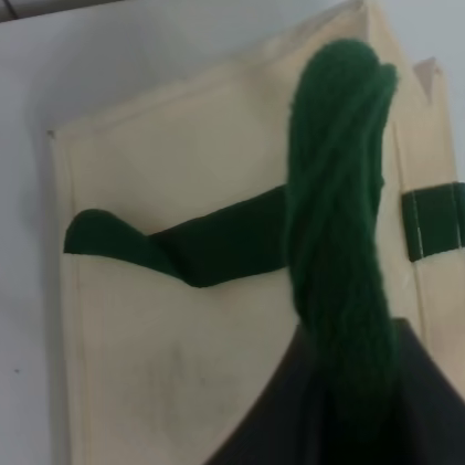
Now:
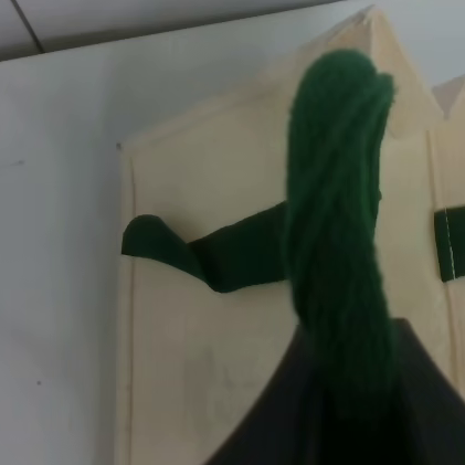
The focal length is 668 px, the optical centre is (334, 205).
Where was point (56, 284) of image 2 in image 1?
[36, 268]
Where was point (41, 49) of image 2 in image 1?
[14, 14]
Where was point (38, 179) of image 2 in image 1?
[14, 156]
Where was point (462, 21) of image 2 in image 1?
out of view
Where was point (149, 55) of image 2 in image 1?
[133, 22]
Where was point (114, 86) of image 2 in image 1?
[95, 56]
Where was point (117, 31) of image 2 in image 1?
out of view
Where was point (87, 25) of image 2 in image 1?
out of view
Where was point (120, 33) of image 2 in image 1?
out of view
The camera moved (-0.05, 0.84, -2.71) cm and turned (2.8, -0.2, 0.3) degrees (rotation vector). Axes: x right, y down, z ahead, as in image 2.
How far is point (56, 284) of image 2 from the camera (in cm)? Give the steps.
In image 1: (36, 268)
Lens distortion: small
Corrected for the turn = (36, 268) rotated by (-2.8, 0.2, -0.3) degrees = (37, 303)
Parallax in x = 37 - 56 = -19 px
Pixels from centre = 37 - 334 = -297 px
Depth = (focal length · move right - pixels from centre · move ahead) / parallax = (668 · (-0.05) - (-297) · (-2.71)) / (-19) = (-33.4 - 804.87) / (-19) = -838.27 / (-19) = 44.1 cm
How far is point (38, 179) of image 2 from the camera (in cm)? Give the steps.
In image 1: (14, 156)
Lens distortion: too large to triangulate
Depth ≈ 44.4 cm
